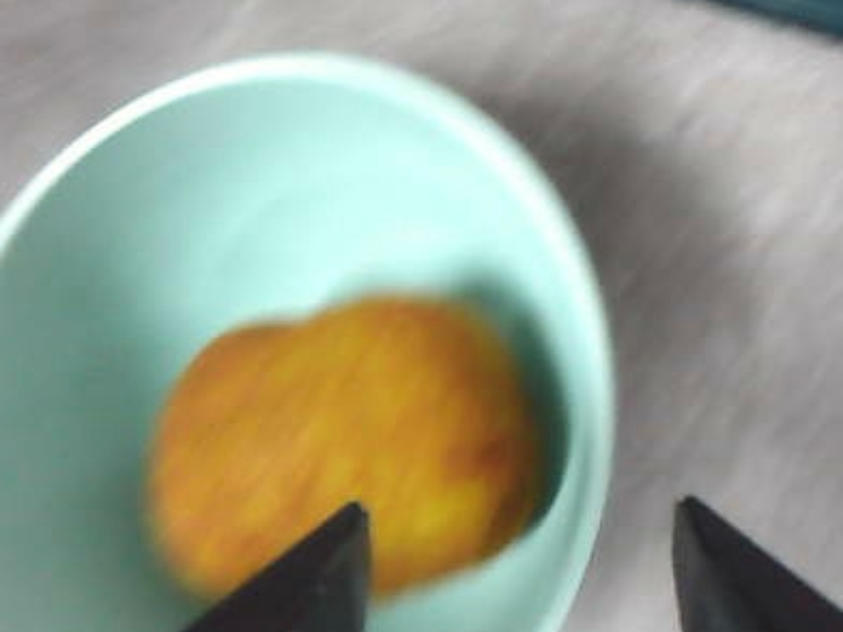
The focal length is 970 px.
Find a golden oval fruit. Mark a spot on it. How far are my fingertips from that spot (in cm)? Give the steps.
Where the fingertips would meet: pixel (523, 532), depth ~ 12.3 cm
Golden oval fruit: pixel (336, 443), depth ~ 16.3 cm
Forward = object depth - fingertip depth = 16.3 - 12.3 = 4.0 cm
Right of the fingertips ~ -3.1 cm
Down from the fingertips ~ -0.5 cm
Straight-line distance = sqrt(forward**2 + right**2 + down**2) = sqrt(4.0**2 + (-3.1)**2 + (-0.5)**2) = 5.1 cm
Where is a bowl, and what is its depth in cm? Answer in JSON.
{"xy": [91, 282], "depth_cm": 18.9}
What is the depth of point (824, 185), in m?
0.19
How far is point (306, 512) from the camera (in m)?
0.16
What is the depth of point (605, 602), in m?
0.19
